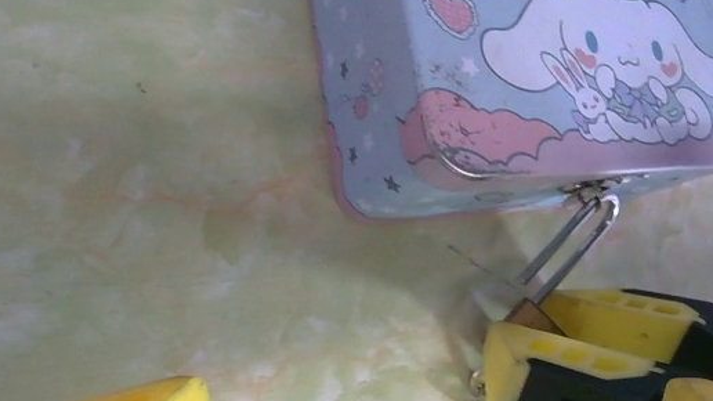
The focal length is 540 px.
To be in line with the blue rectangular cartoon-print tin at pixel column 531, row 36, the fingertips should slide 3 cm right.
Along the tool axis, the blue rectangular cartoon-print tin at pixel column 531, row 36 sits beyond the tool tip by 10 cm.
